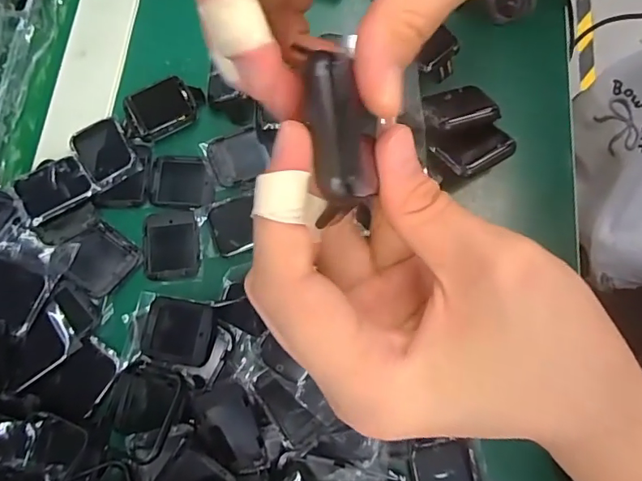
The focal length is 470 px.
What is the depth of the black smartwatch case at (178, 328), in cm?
26.0
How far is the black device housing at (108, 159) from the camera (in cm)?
29.1
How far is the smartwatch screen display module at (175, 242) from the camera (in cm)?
28.0
